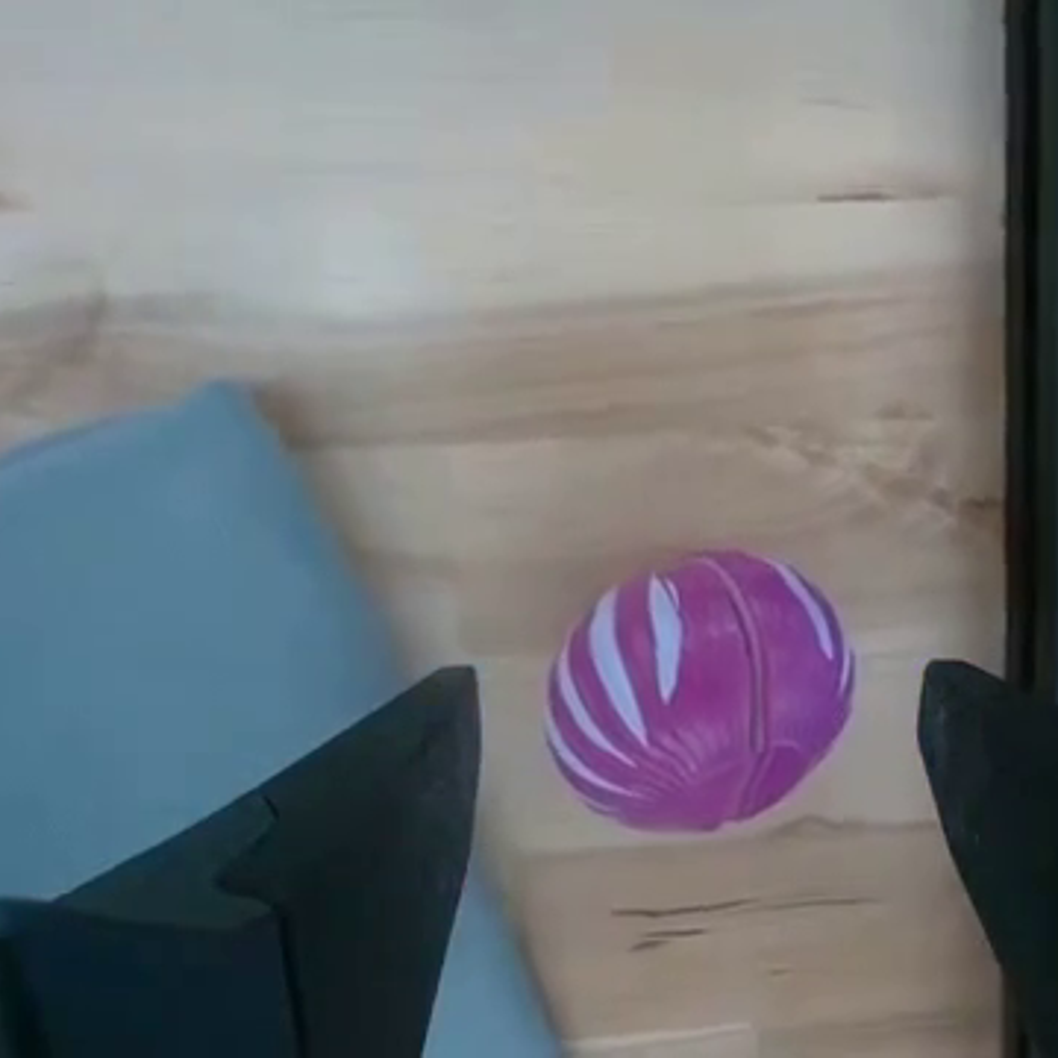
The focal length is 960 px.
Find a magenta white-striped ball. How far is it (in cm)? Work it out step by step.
Position in the image: (703, 674)
Edge pixels: (551, 746), (845, 643)
Apparent size = √((845 - 551)² + (746 - 643)²) = 312 px
Physical size ≈ 5.2 cm
Distance = focal length × physical size / apparent size = 960 × 5.2 / 312 = 16.0 cm
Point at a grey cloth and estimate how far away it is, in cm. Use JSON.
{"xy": [16, 648], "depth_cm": 16.3}
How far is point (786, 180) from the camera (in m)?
0.18
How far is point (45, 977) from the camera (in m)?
0.04
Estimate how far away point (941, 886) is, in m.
0.21
